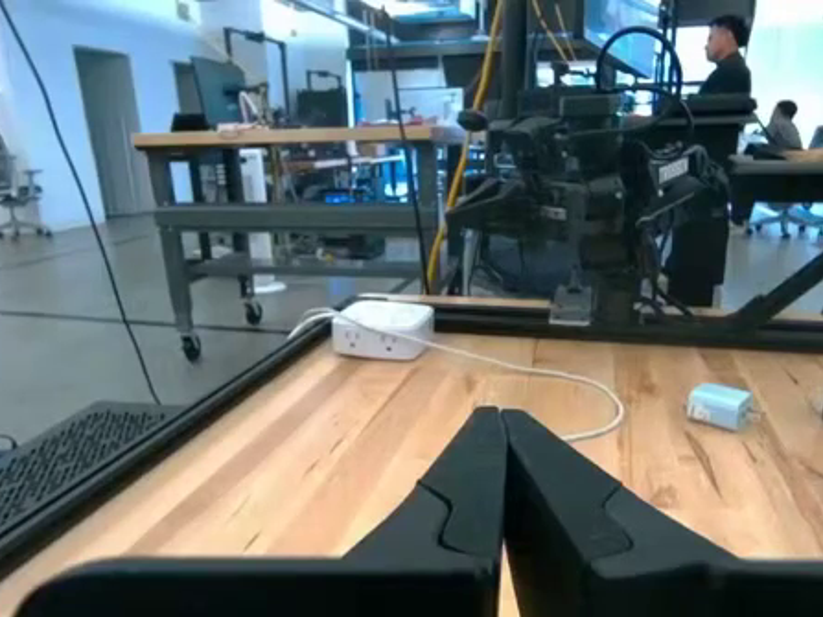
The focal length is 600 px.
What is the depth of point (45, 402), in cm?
226.3
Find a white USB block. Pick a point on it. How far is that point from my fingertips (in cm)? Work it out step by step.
Where the fingertips would meet: at (504, 441), depth ≈ 11.0 cm
White USB block: at (363, 339), depth ≈ 67.6 cm
Ahead = object depth - fingertip depth = 67.6 - 11.0 = 56.6 cm
Right of the fingertips ≈ -10.6 cm
Down from the fingertips ≈ -1.6 cm
Total distance = √(ahead² + right² + down²) = √(56.6² + (-10.6)² + (-1.6)²) = 57.6 cm
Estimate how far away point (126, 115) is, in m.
5.07
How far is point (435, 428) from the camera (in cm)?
51.2
